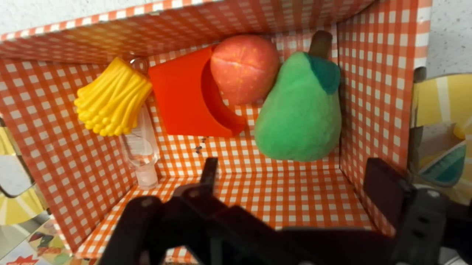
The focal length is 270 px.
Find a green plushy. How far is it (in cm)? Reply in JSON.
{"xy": [299, 120], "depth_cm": 18.0}
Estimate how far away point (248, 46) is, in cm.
18.0
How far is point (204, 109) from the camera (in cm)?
22.5
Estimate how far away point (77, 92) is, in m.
0.229
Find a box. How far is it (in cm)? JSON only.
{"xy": [295, 193], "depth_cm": 23.9}
